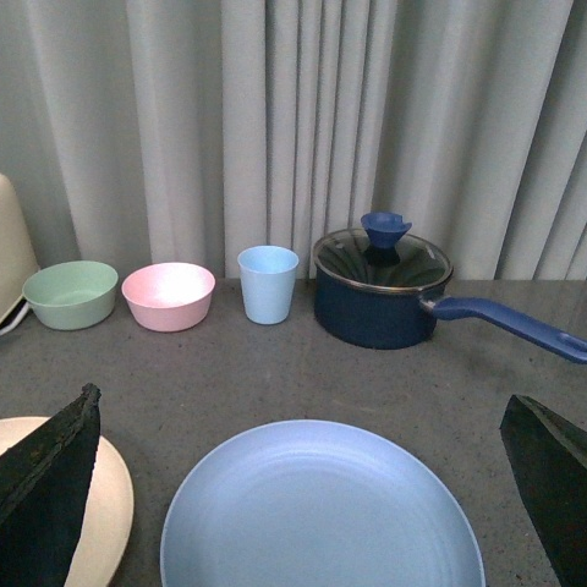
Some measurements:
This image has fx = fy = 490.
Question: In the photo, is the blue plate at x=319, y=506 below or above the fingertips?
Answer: Below.

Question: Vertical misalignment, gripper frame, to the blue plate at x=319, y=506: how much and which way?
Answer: 26.7 centimeters down.

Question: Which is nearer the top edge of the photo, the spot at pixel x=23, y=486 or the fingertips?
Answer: The fingertips.

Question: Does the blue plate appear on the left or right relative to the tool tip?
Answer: Right.

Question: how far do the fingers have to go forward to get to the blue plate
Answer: Around 17.6 centimeters.

